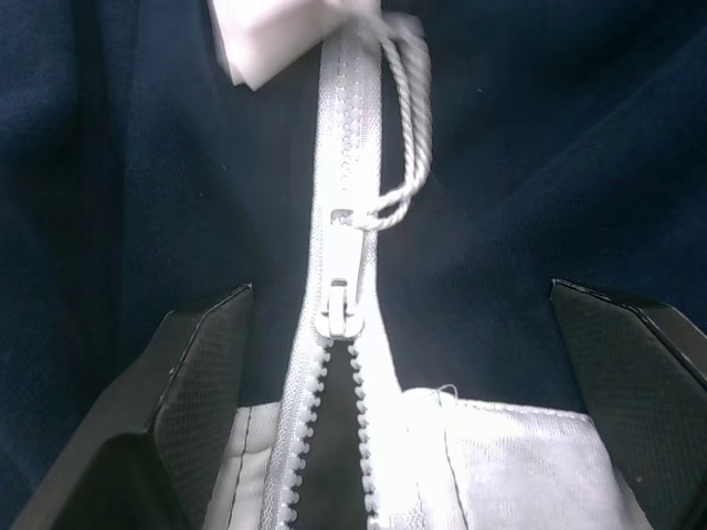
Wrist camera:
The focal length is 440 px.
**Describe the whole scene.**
A white zipper runs down the middle of dark navy fabric, with its teeth joined above the slider and spread apart below it. A white cord loop hangs from the pull, and there is white fabric on both sides near the bottom. Two dark gripper fingers reach in from the lower left and right.

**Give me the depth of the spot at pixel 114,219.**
91 mm.

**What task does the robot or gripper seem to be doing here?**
It seems to be working a zipper on a piece of fabric.

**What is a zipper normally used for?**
Fastening two edges of fabric together

